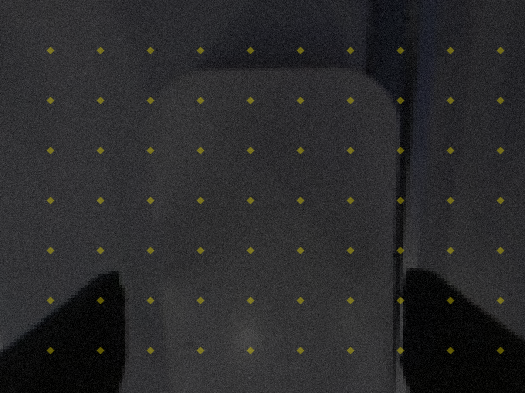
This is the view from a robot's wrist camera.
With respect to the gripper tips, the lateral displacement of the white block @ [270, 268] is 2 millimeters right.
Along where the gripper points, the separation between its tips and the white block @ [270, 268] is 11 millimeters.
